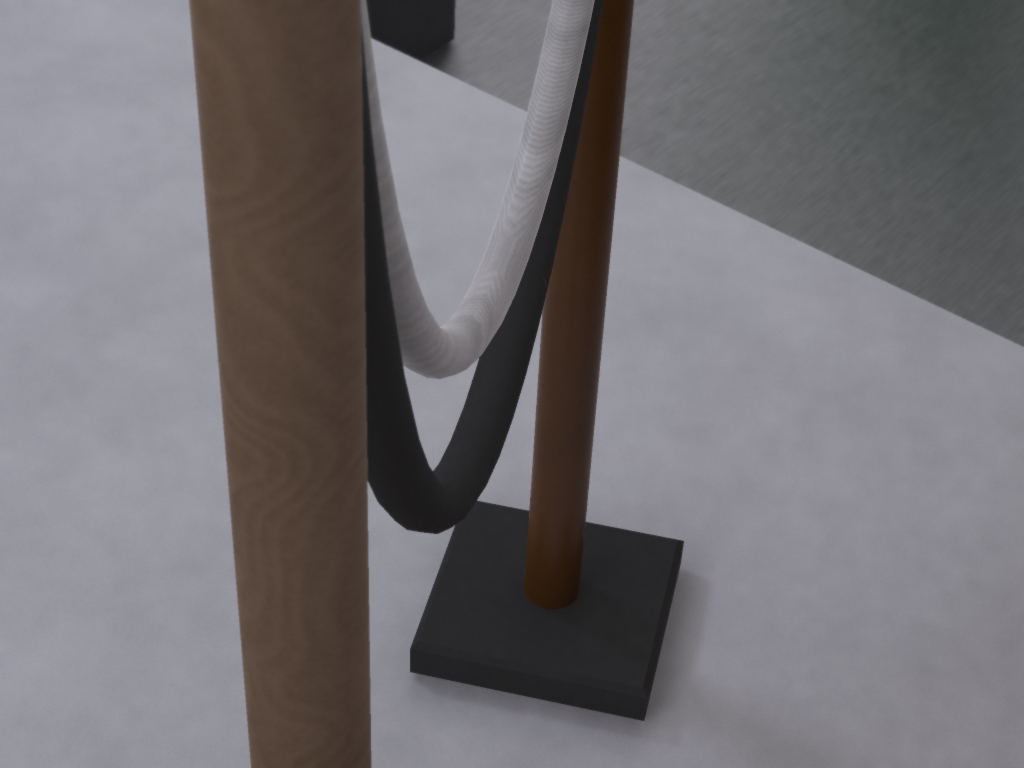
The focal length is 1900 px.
Need the closer of the surface at x=109, y=346 and the surface at x=371, y=25 to the camera.
Options: the surface at x=371, y=25 | the surface at x=109, y=346
the surface at x=109, y=346
Give the 3D distance separating the surface at x=109, y=346 and the surface at x=371, y=25.
Options: 31.8 in | 63.0 in | 124.7 in
63.0 in
Farther one, the surface at x=472, y=430 or the surface at x=483, y=41?
Options: the surface at x=483, y=41 | the surface at x=472, y=430
the surface at x=483, y=41
Estimate how far from the lens the surface at x=283, y=148 is.
Options: 8.5 in | 17.2 in
8.5 in
